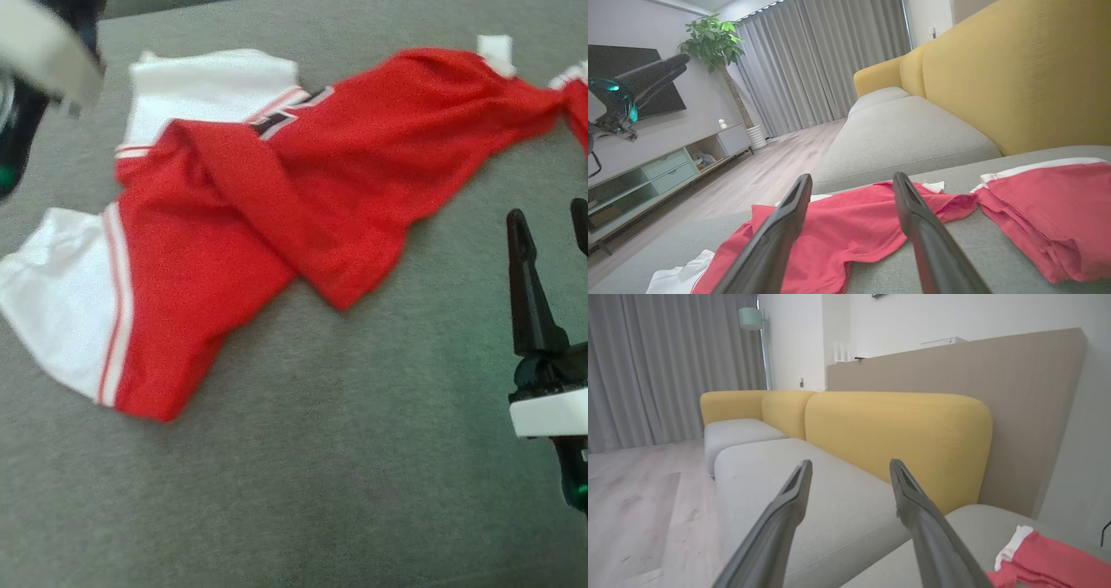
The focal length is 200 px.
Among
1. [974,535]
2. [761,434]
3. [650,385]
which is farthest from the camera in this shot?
[650,385]

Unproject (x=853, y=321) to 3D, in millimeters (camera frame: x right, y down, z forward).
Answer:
(27, -1117, 1696)

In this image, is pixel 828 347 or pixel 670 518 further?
pixel 828 347

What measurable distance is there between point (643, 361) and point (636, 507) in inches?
85.65

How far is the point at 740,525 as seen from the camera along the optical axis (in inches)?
21.20

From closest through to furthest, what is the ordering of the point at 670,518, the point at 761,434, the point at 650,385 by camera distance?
1. the point at 670,518
2. the point at 761,434
3. the point at 650,385

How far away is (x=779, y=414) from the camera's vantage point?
1.863m

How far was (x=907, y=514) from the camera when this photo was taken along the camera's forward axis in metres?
0.080

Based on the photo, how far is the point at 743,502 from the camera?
627 mm

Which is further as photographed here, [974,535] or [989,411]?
[989,411]

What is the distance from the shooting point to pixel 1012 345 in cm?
67.7

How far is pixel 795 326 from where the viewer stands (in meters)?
1.989

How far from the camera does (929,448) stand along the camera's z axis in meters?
0.662

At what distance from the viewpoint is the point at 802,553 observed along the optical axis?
0.447 m

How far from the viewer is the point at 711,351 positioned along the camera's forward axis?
104.88 inches

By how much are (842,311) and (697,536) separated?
1.877 meters

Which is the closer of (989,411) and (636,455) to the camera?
(989,411)

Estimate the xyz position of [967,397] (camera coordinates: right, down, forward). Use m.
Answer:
(0.428, -0.191, 0.721)

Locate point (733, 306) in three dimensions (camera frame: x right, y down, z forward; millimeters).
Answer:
(-1629, -2019, 2689)

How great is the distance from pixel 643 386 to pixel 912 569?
11.360 feet

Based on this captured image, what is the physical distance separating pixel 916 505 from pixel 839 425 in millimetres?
1033

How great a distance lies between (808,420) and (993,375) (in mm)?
1097

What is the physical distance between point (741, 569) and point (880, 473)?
82.4 cm
